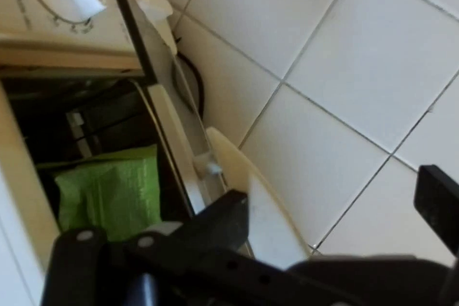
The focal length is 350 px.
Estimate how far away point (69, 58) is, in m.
0.196
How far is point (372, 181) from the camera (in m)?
0.302
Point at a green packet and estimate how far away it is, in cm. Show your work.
Location: (108, 190)
Edges: (57, 206), (160, 188)
Apparent span = √((160 − 57)² + (206 − 188)²) = 105 px
Actual span ≈ 7.6 cm
Depth = focal length × actual span / apparent span = 350 × 7.6 / 105 = 25.3 cm
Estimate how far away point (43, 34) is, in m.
0.176
